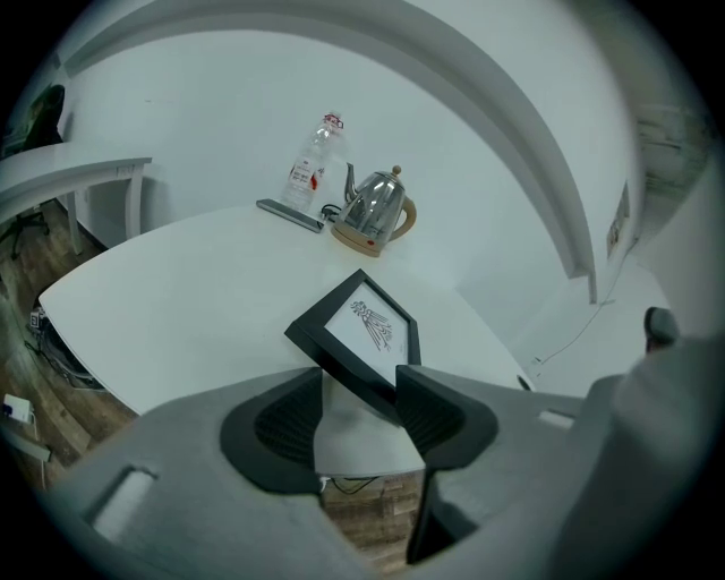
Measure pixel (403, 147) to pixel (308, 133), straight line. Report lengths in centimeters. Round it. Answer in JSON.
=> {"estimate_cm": 28}
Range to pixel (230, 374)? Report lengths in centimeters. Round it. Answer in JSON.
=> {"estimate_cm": 8}
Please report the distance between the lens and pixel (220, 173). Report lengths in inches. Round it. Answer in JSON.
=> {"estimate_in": 16}
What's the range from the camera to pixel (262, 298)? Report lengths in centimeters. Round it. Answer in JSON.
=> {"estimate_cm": 15}
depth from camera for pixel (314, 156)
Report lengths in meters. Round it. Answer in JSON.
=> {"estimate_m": 0.39}
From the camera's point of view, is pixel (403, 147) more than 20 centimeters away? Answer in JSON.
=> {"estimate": true}
